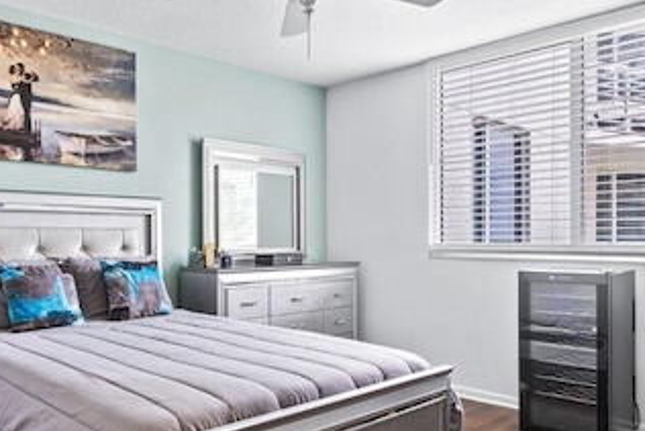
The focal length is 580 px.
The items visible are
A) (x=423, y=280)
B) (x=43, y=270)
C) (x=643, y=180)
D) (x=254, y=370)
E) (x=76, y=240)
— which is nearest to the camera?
(x=254, y=370)

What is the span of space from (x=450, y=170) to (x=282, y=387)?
133 inches

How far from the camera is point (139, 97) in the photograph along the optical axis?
4.10m

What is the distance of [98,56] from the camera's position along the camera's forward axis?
3804 millimetres

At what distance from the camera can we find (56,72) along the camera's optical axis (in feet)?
11.7

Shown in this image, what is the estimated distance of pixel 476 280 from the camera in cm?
479

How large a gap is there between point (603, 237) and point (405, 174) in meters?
1.53

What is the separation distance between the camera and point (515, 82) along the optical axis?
474cm

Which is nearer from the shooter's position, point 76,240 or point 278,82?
point 76,240

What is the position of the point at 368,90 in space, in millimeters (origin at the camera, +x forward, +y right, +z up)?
(5490, 363, 1115)

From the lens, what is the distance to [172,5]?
11.6ft

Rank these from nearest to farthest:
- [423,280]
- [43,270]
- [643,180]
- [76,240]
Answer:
[43,270]
[76,240]
[643,180]
[423,280]

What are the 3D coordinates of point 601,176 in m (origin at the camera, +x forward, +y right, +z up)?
(4.34, 1.78, 0.25)

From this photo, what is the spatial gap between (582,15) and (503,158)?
41.8 inches

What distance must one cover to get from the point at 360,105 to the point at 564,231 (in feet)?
6.66

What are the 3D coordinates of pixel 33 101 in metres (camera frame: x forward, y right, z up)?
(3.43, -1.83, 0.73)

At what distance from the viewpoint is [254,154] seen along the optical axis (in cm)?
496

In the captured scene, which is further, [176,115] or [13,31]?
[176,115]

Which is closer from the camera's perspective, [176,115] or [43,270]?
[43,270]

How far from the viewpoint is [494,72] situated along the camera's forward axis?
4844 mm

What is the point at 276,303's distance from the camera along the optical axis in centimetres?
449

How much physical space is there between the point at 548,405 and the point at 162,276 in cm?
256

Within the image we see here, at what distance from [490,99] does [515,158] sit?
0.50 m
